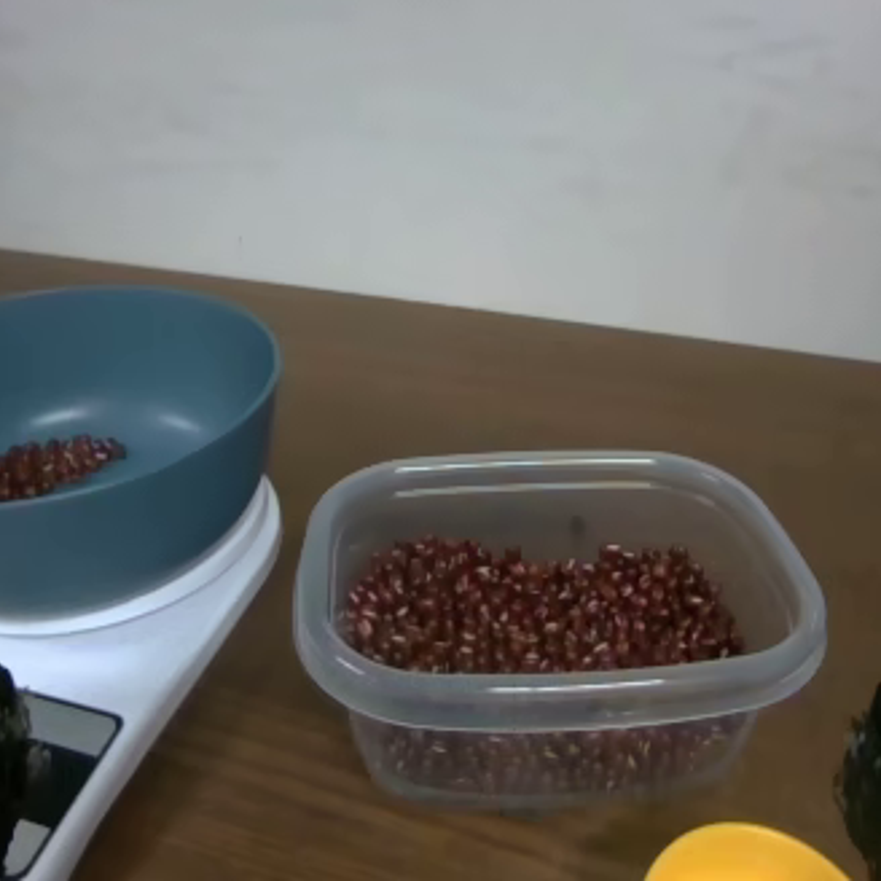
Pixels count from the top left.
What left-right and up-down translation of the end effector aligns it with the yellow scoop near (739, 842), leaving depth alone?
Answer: Right: 0.078 m, down: 0.135 m
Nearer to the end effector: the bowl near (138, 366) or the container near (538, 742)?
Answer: The container
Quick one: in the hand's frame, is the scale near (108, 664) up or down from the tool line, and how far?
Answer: Down: 0.137 m
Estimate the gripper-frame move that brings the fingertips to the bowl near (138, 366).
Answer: Left: 0.144 m, down: 0.081 m, forward: 0.294 m
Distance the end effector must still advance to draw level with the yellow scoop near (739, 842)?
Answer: 0.091 m
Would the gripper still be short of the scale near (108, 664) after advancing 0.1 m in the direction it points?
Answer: Yes
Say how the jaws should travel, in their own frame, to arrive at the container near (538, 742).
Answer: Right: 0.025 m, down: 0.123 m, forward: 0.114 m
